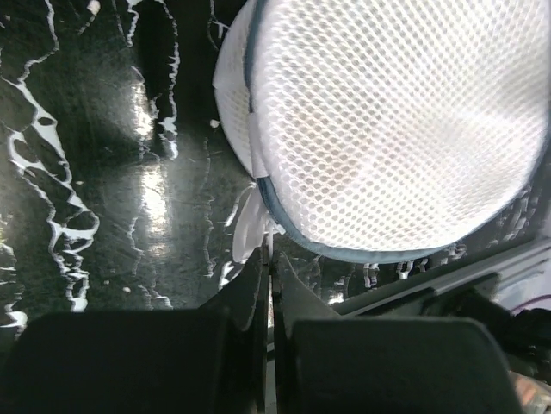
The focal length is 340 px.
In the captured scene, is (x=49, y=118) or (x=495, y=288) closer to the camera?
(x=49, y=118)

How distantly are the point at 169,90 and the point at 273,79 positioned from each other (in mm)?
106

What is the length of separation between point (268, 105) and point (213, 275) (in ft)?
0.586

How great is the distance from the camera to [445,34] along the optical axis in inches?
5.69

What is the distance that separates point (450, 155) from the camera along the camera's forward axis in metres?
0.168

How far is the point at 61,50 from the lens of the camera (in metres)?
0.173

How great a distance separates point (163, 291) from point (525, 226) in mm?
599

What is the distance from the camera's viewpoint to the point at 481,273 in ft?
1.758

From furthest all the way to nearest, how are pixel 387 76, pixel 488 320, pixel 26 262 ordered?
pixel 488 320 → pixel 26 262 → pixel 387 76

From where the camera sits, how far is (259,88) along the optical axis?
126 millimetres

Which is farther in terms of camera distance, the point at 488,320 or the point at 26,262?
the point at 488,320

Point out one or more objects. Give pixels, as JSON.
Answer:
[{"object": "white mesh dome laundry bag", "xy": [396, 121]}]

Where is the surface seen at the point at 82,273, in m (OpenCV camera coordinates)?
(-0.128, 0.042, 0.219)

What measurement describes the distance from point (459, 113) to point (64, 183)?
21.8 cm

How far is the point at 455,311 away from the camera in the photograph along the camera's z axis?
1.629 feet

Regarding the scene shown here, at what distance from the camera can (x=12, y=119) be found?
0.569ft

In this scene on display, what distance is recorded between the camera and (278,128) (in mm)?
132

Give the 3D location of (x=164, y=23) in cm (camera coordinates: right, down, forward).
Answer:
(-6.5, -10.8, 19.3)
